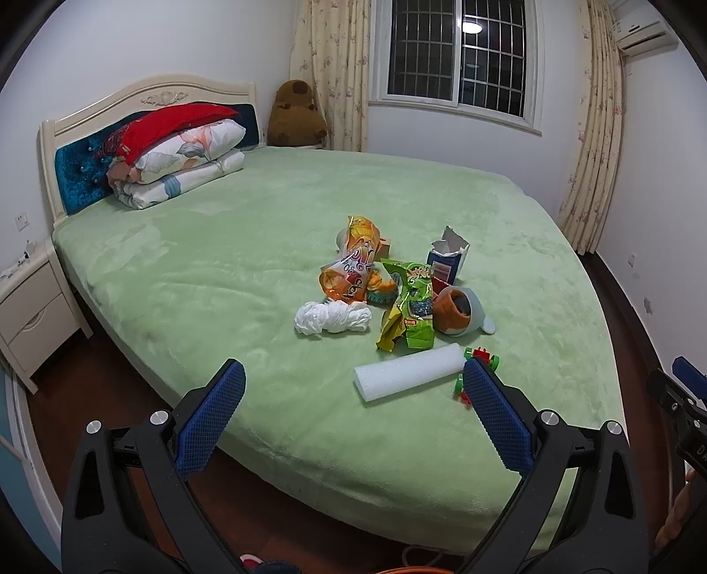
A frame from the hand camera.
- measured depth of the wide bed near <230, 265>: 45.5 cm
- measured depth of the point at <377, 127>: 215.5 cm
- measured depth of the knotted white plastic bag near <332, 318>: 30.6 cm
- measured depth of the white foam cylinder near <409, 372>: 25.3 cm
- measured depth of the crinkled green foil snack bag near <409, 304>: 29.8 cm
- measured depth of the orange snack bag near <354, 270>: 35.1 cm
